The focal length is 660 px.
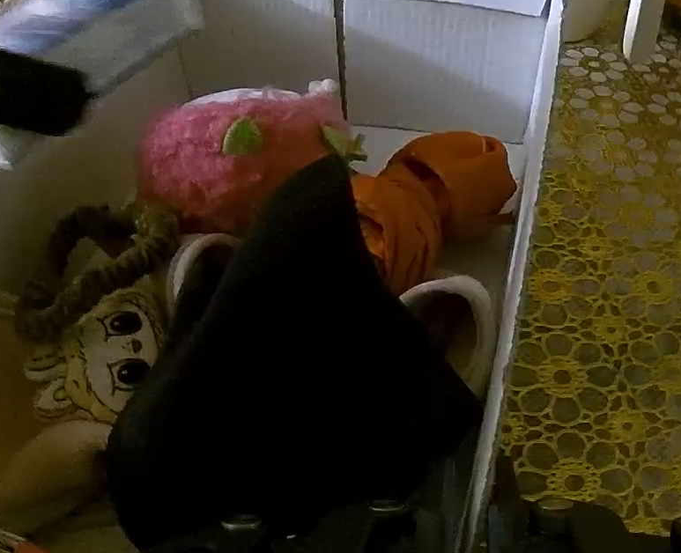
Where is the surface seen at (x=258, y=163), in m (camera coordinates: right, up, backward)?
(-0.030, 0.040, -0.232)

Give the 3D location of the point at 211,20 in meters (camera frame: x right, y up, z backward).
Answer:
(-0.070, 0.131, -0.318)

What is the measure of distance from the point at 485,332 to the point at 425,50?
154 millimetres

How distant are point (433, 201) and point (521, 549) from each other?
7.02 inches

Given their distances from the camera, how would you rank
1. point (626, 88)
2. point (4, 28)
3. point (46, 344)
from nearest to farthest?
point (4, 28) < point (46, 344) < point (626, 88)

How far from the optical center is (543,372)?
0.835 feet

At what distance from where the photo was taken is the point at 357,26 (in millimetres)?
299

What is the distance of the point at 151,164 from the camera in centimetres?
24.1

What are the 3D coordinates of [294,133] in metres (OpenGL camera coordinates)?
(-0.018, 0.052, -0.239)

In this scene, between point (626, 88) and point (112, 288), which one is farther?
point (626, 88)

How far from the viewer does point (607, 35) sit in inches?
15.72

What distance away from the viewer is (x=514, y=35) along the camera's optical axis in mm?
279

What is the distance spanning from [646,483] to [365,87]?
0.228 meters

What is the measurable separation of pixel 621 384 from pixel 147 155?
0.208 m

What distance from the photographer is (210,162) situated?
0.231 metres

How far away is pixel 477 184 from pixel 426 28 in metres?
0.088

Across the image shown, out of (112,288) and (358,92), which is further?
(358,92)

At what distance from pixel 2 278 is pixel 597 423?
24.5 cm

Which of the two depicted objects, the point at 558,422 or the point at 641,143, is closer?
the point at 558,422

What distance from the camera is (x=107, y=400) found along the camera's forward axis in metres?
0.200

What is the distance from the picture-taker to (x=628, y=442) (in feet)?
0.753

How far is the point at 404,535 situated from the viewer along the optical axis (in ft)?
0.304

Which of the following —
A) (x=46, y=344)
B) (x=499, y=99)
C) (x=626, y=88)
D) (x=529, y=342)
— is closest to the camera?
(x=46, y=344)
